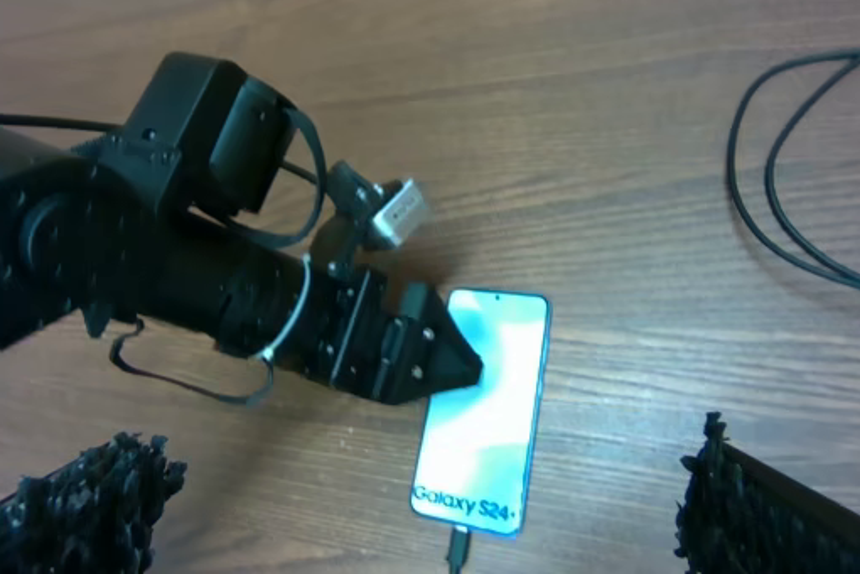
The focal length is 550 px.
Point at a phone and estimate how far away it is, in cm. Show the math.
Pixel: (474, 461)
Edge pixels: (464, 526), (497, 293)
Size in pixels = √((497 − 464)² + (526 − 293)²) = 235 px
Physical size ≈ 15.5 cm
Depth = focal length × physical size / size in pixels = 550 × 15.5 / 235 = 36.3 cm
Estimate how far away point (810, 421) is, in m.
0.32
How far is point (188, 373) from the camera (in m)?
0.46
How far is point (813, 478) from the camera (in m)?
0.30
